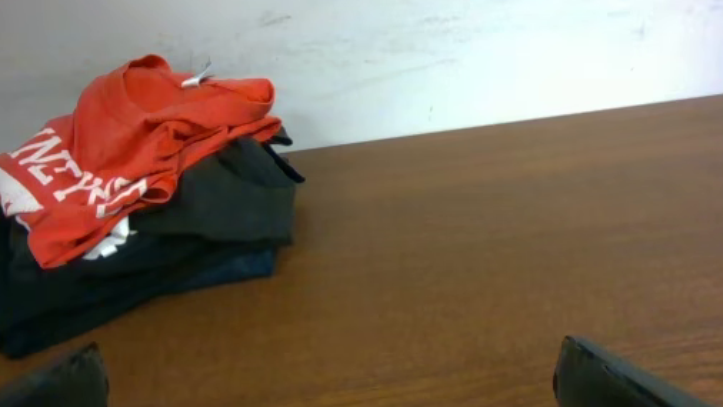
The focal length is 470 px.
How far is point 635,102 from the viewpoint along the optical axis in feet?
2.119

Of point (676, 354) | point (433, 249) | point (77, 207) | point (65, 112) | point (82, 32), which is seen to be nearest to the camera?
point (676, 354)

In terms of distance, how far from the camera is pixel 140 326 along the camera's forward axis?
14.17 inches

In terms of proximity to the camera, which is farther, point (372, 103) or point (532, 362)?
point (372, 103)

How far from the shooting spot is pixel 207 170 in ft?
1.236

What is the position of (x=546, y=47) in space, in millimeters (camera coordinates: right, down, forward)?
(233, -197, 598)

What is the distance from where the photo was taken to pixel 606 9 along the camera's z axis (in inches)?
22.92

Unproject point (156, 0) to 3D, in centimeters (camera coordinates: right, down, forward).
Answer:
(-24.0, -23.7, 52.4)

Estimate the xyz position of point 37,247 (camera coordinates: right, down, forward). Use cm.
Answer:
(-24.0, 3.3, 32.8)

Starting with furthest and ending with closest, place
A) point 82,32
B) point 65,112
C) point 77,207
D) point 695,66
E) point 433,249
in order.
point 695,66, point 65,112, point 82,32, point 433,249, point 77,207

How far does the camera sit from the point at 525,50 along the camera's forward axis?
59.7 cm

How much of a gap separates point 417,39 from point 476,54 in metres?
0.079

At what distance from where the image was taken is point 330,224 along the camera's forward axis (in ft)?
1.515

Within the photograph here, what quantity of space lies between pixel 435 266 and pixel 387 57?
12.00 inches

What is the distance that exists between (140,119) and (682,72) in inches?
26.27

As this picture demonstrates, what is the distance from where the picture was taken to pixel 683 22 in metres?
0.600

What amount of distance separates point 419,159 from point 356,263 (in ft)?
0.689

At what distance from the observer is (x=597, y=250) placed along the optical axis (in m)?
0.391

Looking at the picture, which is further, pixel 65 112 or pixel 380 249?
pixel 65 112

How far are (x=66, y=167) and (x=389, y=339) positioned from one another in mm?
298

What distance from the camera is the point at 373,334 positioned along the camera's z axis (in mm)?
332

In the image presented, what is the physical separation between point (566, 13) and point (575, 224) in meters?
0.303

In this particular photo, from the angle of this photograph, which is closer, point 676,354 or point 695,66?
point 676,354
